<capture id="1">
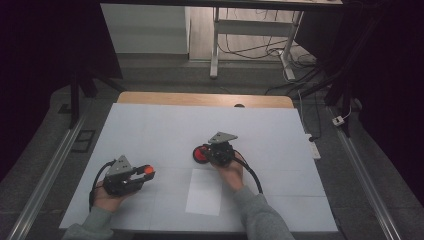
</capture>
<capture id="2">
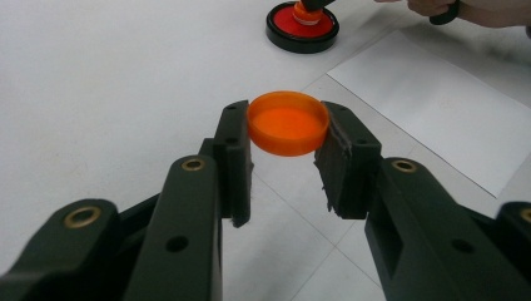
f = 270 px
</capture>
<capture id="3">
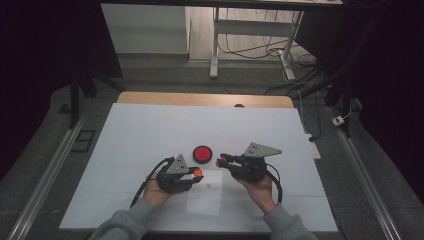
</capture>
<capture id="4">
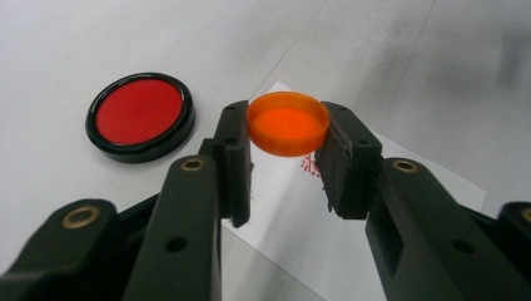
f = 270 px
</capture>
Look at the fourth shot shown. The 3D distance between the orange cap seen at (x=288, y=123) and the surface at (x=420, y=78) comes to 175 mm.
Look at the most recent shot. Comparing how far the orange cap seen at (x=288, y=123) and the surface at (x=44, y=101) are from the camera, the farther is the surface at (x=44, y=101).
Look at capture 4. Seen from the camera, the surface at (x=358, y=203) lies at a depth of 78 mm.
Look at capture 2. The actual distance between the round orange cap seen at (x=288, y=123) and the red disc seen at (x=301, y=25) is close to 177 mm.
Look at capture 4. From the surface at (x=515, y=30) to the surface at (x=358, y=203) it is 281 mm.
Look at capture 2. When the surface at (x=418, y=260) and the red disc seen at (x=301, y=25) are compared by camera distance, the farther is the red disc seen at (x=301, y=25).
